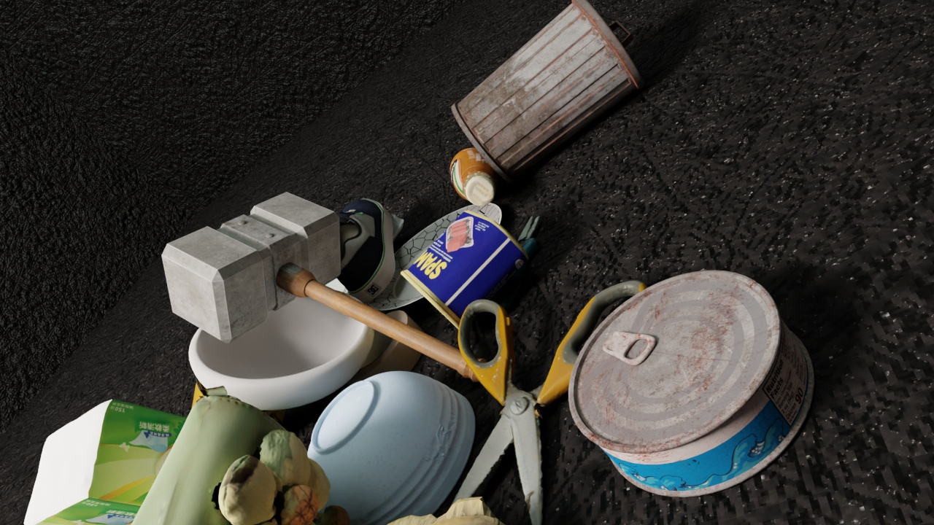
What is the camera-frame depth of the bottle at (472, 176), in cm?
81.6
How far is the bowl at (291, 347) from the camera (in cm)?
67.0
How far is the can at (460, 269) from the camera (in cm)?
63.8
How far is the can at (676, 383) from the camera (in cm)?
39.0
